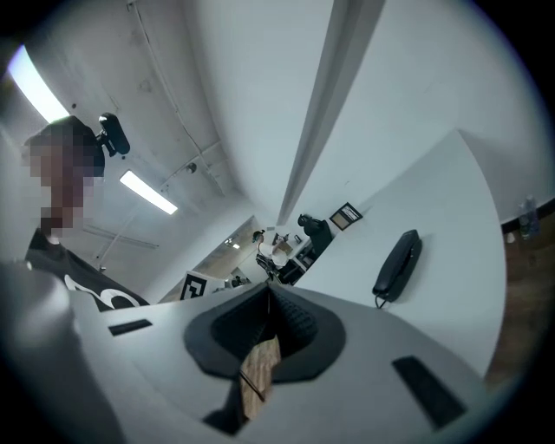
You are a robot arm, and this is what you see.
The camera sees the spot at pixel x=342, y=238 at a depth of 0.84 m.
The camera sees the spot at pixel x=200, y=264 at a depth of 2.83 m.
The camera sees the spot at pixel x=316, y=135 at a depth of 0.88 m.
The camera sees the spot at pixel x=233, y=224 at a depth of 3.06 m.
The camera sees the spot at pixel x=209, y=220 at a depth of 2.99 m.
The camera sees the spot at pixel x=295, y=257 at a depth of 2.10 m.
